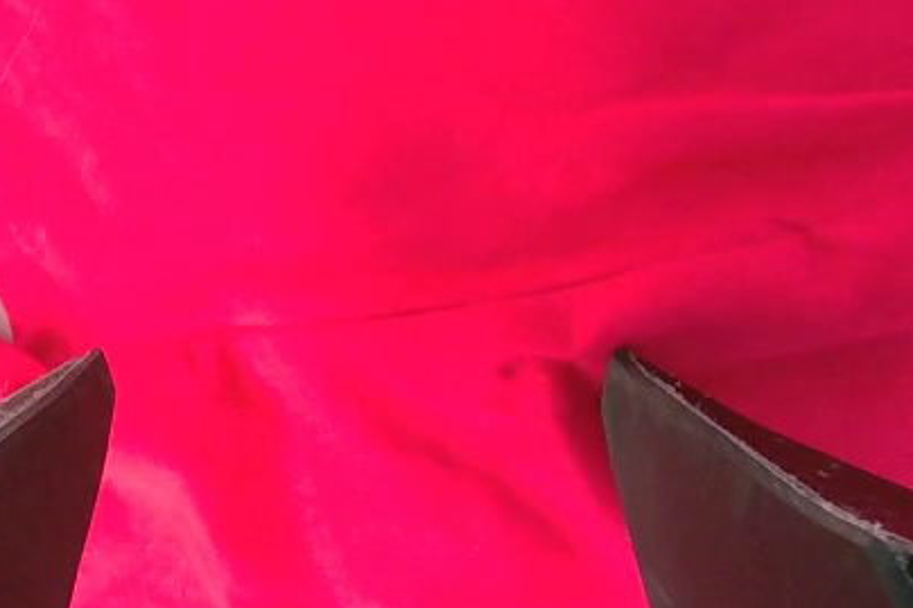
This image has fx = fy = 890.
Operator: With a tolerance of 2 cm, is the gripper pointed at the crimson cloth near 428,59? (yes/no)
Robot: no
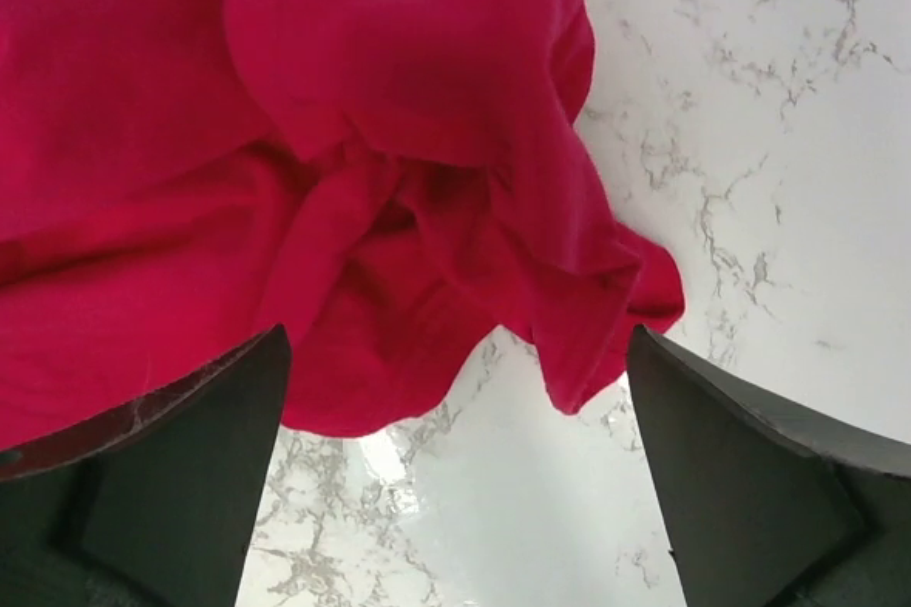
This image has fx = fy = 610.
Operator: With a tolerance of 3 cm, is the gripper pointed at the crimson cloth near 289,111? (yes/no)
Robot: no
